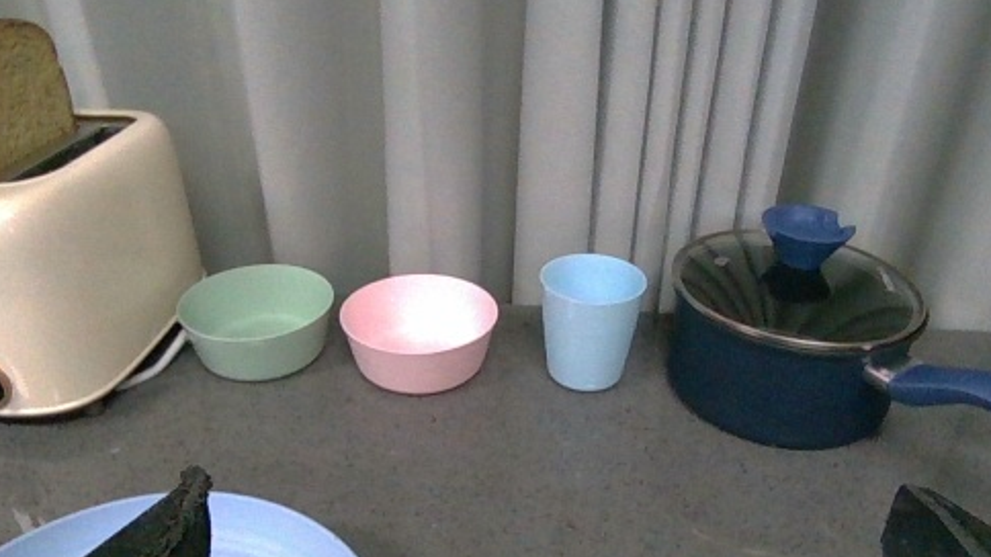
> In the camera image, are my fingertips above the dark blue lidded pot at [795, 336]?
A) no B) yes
A
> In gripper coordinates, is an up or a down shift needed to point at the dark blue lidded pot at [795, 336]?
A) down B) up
A
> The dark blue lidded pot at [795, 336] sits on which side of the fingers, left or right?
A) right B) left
A
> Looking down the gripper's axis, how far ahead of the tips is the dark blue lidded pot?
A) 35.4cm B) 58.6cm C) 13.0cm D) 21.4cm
A
